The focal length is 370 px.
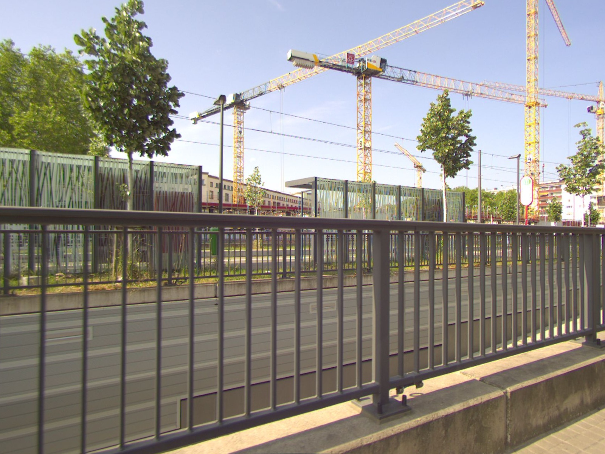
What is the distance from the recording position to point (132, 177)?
905cm

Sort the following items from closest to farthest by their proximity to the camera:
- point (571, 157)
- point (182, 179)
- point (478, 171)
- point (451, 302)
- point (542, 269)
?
point (542, 269) → point (182, 179) → point (451, 302) → point (571, 157) → point (478, 171)

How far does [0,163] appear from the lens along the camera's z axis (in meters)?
7.62

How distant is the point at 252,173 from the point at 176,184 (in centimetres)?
1683

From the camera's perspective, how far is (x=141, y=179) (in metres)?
9.12

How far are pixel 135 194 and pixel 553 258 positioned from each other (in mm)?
8670

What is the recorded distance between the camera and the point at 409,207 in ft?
45.1

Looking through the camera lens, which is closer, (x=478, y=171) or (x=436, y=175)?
(x=436, y=175)

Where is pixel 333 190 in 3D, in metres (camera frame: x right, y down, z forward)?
(0.99, -1.11, 11.99)

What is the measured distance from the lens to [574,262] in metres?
3.22

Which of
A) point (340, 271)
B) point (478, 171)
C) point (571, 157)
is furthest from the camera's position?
point (478, 171)

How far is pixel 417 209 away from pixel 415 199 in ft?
1.25

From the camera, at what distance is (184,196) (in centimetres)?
963

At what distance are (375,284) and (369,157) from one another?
53.4 meters

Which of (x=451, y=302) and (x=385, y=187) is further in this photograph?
(x=385, y=187)

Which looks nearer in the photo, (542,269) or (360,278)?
(542,269)

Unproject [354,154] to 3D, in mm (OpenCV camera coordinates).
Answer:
(8588, -11347, 61126)

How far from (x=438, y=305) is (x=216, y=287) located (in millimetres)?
6522

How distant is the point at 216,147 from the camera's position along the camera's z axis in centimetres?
1015

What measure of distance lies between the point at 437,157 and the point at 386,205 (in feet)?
7.69

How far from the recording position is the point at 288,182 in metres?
13.1

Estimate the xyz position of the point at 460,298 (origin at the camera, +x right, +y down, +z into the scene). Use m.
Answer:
(4.72, 2.05, 11.16)

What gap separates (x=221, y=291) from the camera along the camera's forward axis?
24.1 ft
